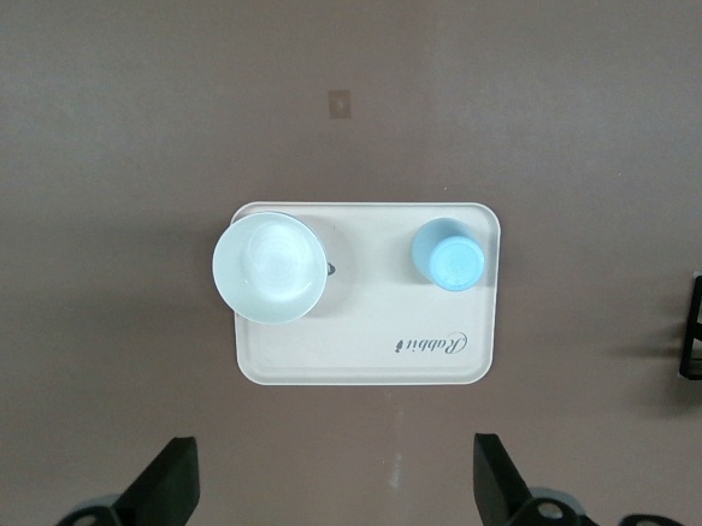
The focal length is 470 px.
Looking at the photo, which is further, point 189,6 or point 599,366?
point 599,366

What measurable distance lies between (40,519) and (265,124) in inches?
23.40

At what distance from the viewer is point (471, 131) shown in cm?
51.9

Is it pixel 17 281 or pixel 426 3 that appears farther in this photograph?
pixel 17 281

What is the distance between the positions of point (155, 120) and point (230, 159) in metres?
0.091

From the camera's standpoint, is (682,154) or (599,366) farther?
(599,366)

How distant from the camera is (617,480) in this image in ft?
1.967

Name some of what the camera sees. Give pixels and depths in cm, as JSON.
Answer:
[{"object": "tray", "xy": [364, 341], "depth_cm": 56.6}, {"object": "bowl", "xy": [271, 266], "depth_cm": 52.9}]

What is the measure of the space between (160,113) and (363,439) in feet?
1.501

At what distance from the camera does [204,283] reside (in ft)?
1.831

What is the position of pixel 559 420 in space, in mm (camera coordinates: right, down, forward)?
(267, 203, 585)

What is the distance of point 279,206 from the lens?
53.7 centimetres

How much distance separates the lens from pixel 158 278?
0.558m

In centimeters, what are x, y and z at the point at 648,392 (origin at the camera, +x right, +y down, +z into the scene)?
(37.9, 16.6, 57.6)

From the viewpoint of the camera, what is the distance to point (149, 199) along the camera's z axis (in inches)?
21.25

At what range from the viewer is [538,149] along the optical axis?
52.1 centimetres

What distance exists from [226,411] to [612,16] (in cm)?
63.7

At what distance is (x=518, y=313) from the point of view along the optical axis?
559 mm
